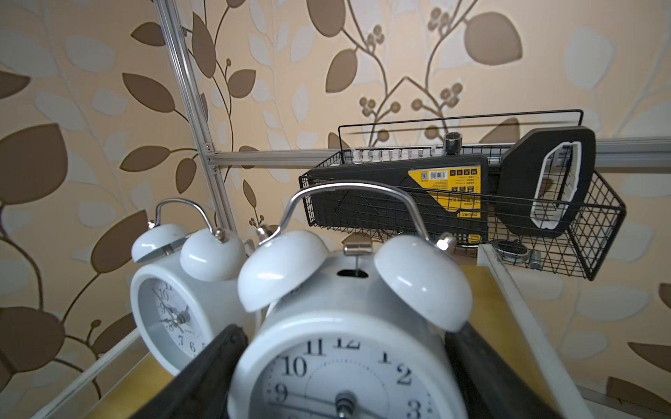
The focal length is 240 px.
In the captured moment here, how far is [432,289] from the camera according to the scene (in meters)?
0.07

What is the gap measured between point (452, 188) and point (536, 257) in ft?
0.39

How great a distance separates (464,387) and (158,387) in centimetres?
21.2

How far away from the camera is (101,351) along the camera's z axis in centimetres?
54.4

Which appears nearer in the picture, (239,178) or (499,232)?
(499,232)

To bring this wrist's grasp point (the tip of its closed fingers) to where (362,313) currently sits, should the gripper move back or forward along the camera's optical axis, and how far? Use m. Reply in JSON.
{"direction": "back", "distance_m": 0.027}

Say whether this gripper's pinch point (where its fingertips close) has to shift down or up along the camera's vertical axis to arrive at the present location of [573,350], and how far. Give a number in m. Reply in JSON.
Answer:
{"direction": "down", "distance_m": 0.199}

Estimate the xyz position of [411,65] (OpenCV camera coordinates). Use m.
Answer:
(0.120, -0.224, 0.405)

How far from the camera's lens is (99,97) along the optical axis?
0.53 metres

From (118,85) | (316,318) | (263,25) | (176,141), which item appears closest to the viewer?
(316,318)

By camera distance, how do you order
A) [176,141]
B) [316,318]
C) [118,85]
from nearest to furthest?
[316,318], [118,85], [176,141]

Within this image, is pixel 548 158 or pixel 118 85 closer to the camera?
pixel 548 158

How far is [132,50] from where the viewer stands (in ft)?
1.90

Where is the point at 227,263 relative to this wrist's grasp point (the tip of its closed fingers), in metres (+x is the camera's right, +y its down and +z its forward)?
(-0.072, -0.016, 0.053)

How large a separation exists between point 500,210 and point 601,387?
0.42 m

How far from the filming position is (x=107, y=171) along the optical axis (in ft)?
1.80

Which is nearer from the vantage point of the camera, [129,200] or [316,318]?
[316,318]

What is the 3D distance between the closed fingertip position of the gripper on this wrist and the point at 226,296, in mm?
92

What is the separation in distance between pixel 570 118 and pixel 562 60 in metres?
0.07

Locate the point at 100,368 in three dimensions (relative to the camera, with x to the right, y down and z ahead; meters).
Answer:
(-0.172, 0.109, 0.167)

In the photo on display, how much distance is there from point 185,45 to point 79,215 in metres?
0.47

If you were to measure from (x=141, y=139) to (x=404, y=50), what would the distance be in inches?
26.04

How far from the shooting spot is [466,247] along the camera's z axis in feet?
0.97

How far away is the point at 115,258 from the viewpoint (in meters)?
0.56

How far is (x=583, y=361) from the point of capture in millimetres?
427

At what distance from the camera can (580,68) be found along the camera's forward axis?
0.31 m

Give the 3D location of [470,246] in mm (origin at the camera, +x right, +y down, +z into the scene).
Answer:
(163, 49, 295)
